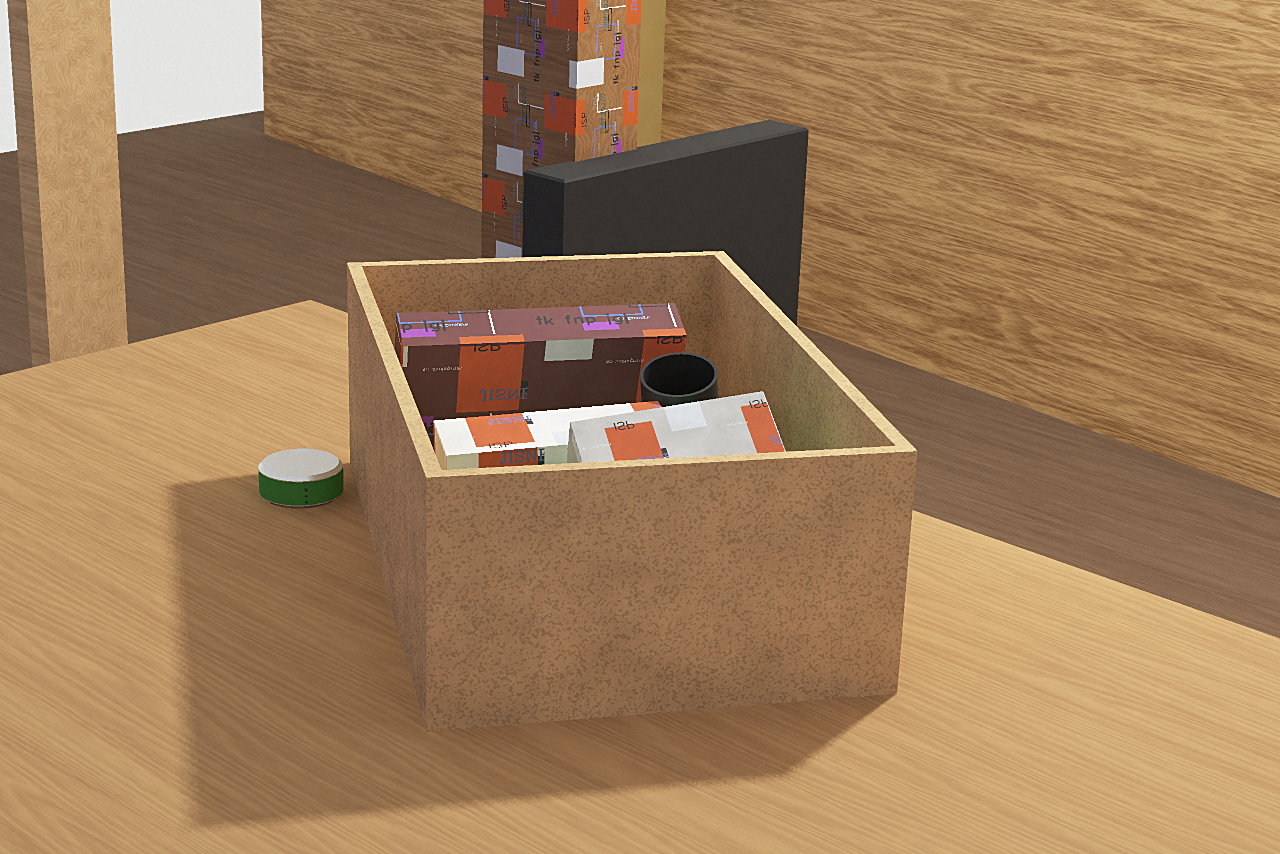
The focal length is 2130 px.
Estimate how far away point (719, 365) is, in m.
2.262
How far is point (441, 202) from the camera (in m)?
6.291
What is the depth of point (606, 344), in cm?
207.6
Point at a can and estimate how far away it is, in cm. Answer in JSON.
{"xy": [300, 478], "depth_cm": 212.8}
